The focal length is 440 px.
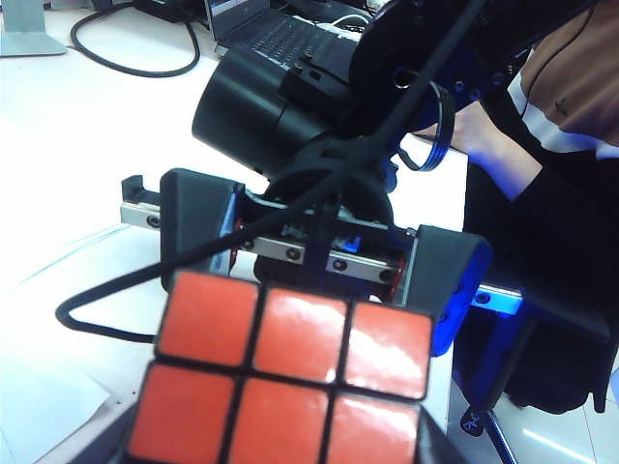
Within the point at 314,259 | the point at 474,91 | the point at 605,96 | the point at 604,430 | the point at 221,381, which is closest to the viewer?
the point at 221,381

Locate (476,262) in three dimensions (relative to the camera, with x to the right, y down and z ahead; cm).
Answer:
(5.8, 1.1, 16.2)

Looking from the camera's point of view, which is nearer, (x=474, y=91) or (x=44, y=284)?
(x=474, y=91)

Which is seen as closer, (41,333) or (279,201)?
(279,201)

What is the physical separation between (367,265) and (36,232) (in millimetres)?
225

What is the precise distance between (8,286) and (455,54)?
0.266 m

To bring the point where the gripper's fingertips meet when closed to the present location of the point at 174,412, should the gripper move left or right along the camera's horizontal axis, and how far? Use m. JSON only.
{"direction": "left", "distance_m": 0.018}

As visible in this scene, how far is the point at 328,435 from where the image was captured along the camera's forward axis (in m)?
0.087

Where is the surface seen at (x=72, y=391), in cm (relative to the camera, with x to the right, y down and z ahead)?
(-11.8, 7.6, 21.1)

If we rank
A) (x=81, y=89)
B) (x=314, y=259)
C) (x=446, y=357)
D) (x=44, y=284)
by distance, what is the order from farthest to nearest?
(x=81, y=89) → (x=446, y=357) → (x=44, y=284) → (x=314, y=259)

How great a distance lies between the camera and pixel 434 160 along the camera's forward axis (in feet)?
0.674

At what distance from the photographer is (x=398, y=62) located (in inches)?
8.56

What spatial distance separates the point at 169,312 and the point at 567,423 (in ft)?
5.734

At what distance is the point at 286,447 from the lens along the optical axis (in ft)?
0.279

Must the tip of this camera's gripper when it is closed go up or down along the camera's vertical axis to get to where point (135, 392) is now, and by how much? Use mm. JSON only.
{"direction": "down", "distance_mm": 42}

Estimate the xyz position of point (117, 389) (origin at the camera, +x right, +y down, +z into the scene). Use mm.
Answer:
(-99, 77, 219)

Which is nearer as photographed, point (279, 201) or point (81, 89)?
point (279, 201)

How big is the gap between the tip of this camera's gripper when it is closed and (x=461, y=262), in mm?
88

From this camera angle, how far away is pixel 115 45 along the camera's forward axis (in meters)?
0.572

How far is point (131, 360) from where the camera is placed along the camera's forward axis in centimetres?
23.3

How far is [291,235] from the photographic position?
0.184 metres

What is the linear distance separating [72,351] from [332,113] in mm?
185

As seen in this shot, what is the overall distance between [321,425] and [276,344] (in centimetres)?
1.8

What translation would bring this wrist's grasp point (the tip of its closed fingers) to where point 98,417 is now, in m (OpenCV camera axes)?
(-0.093, 0.048, 0.111)

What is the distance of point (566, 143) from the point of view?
0.717m

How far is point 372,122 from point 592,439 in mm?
1666

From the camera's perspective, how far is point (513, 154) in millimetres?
646
